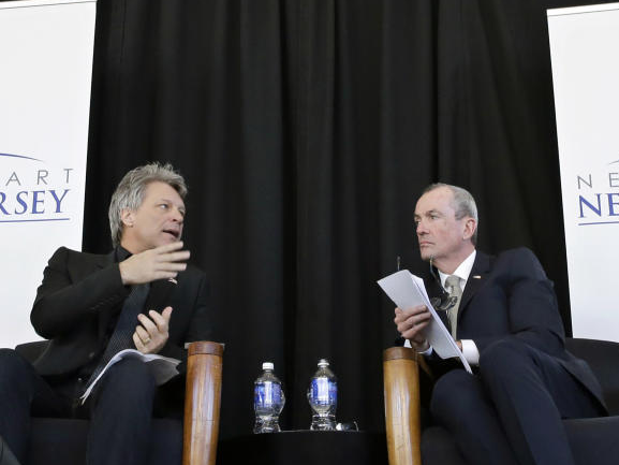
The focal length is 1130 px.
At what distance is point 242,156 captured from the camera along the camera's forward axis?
3.96m

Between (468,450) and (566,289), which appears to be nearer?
(468,450)

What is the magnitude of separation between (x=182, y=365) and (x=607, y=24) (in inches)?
76.5

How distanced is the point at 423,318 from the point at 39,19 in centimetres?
205

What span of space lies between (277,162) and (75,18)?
33.5 inches

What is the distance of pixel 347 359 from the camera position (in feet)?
12.3

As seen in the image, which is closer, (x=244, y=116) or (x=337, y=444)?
(x=337, y=444)

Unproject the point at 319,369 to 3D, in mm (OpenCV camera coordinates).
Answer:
(27, 384, 3162)

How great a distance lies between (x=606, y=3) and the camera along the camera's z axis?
153 inches

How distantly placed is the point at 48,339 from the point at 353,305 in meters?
1.12

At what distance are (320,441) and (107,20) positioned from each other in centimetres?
220

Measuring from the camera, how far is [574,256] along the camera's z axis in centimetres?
352

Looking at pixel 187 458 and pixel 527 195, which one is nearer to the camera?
pixel 187 458

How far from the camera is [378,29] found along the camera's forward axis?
13.6 ft

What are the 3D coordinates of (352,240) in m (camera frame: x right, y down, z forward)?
(0.15, 0.03, 3.87)

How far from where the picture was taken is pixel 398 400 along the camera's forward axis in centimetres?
250

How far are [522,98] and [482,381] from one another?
175 cm

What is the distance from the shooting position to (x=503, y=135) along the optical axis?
392cm

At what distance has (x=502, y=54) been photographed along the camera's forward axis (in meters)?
4.06

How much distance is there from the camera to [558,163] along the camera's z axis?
392 centimetres

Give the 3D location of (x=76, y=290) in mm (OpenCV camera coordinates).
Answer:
(-547, 136, 2661)
